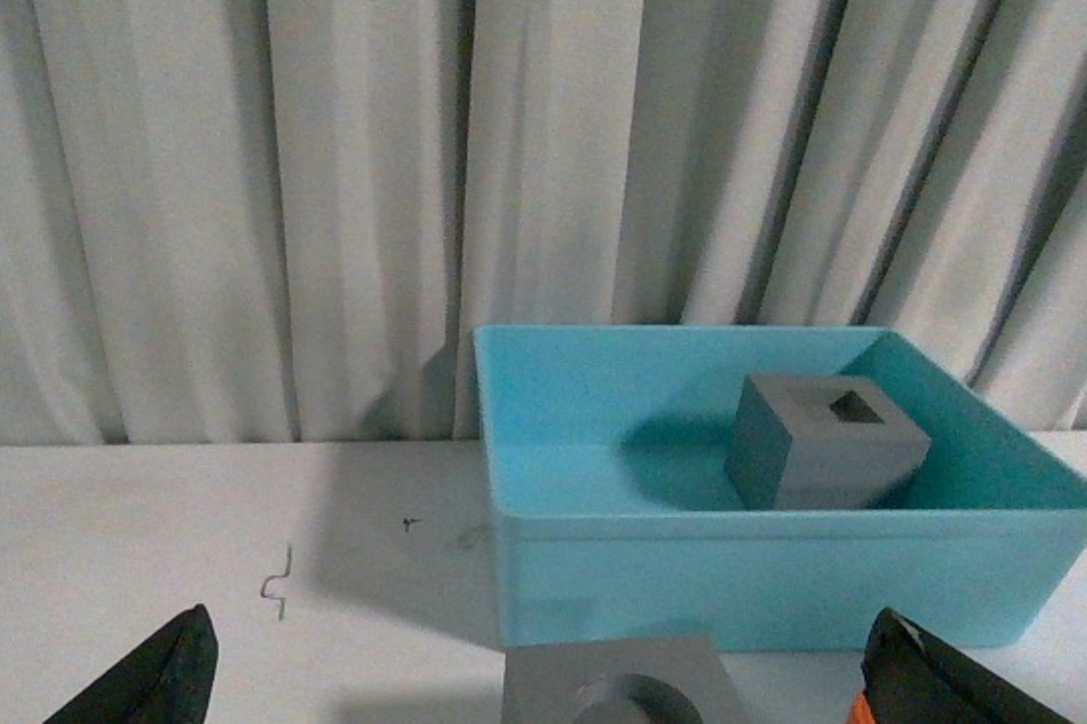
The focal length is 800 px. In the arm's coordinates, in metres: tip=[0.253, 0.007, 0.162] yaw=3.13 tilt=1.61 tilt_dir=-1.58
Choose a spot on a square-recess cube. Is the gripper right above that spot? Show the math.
Square-recess cube: at (823, 442)
Where the gripper would land: below the image
Offset right in the image ≈ 0.221 m
Offset up in the image ≈ 0.350 m
Image right, in the arm's axes = (cos(yaw), sin(yaw)) = (cos(3.13), sin(3.13)) = (-1.000, 0.012)
Image up, in the arm's axes = (-sin(yaw), cos(yaw)) = (-0.012, -1.000)
Move = offset right * image right + offset up * image up = 0.221 * (-1.000, 0.012) + 0.350 * (-0.012, -1.000) = (-0.225, -0.347) m
Goal = tip + move = (0.253, 0.007) + (-0.225, -0.347) = (0.028, -0.340) m
Length of the move = sqrt((-0.225)^2 + (-0.347)^2) = 0.414 m
Lined up (within 0.02 m)? 0.414 >= 0.02, so no
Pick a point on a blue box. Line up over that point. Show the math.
Blue box: at (815, 576)
Where the gripper would land: below the image
Offset right in the image ≈ 0.184 m
Offset up in the image ≈ 0.253 m
Image right, in the arm's axes = (cos(yaw), sin(yaw)) = (cos(3.13), sin(3.13)) = (-1.000, 0.012)
Image up, in the arm's axes = (-sin(yaw), cos(yaw)) = (-0.012, -1.000)
Move = offset right * image right + offset up * image up = 0.184 * (-1.000, 0.012) + 0.253 * (-0.012, -1.000) = (-0.187, -0.251) m
Goal = tip + move = (0.253, 0.007) + (-0.187, -0.251) = (0.066, -0.244) m
Length of the move = sqrt((-0.187)^2 + (-0.251)^2) = 0.313 m
Already lined up (within 0.02 m)? 0.313 >= 0.02, so no
